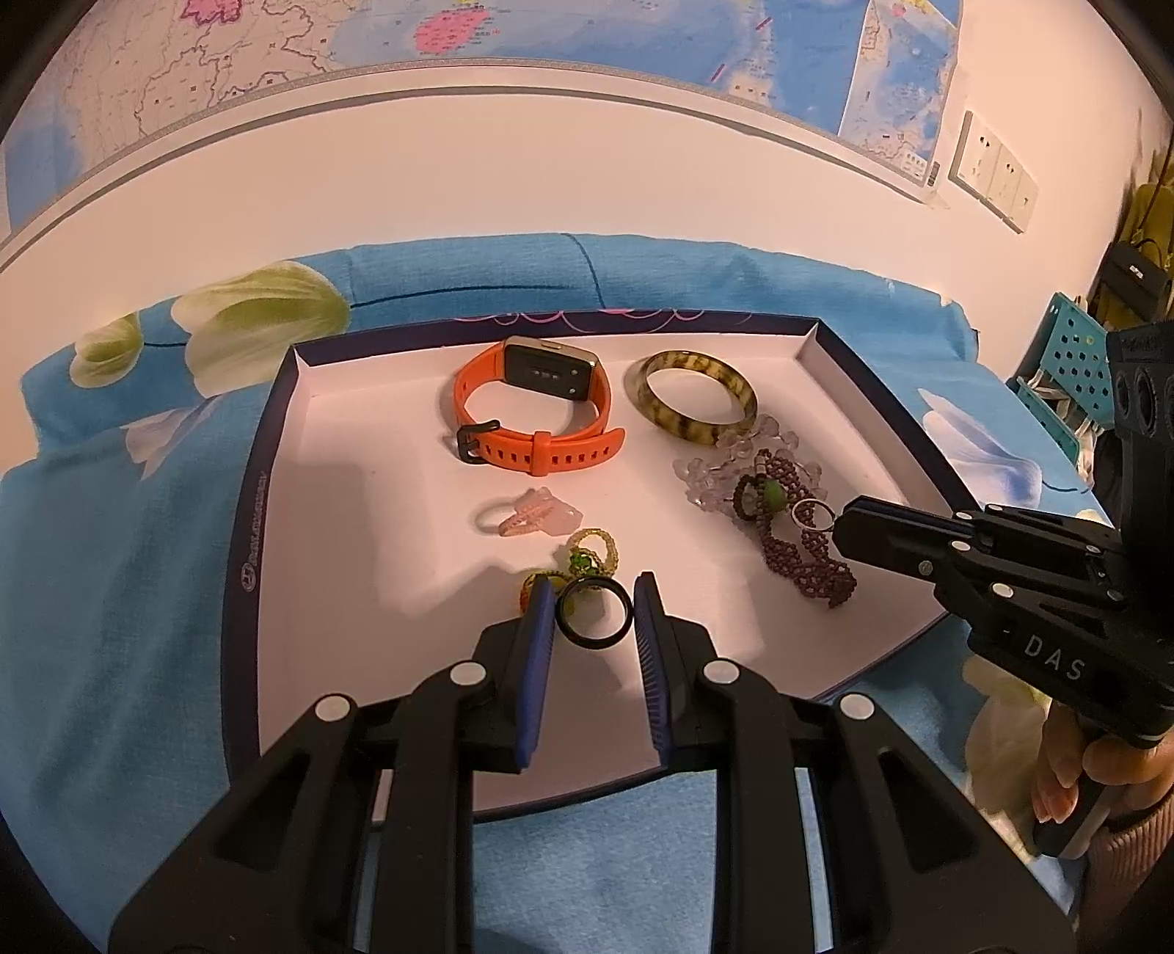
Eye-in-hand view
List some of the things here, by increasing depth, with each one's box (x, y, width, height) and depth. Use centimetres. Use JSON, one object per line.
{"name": "green beaded ring", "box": [567, 528, 52, 50], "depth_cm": 14.6}
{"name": "pink beaded ring", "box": [497, 487, 86, 49], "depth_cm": 15.7}
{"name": "brown beaded bracelet", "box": [732, 452, 125, 156], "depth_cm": 15.8}
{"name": "orange smart watch", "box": [453, 337, 172, 140], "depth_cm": 19.4}
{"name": "yellow brown bangle", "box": [635, 350, 123, 95], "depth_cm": 20.2}

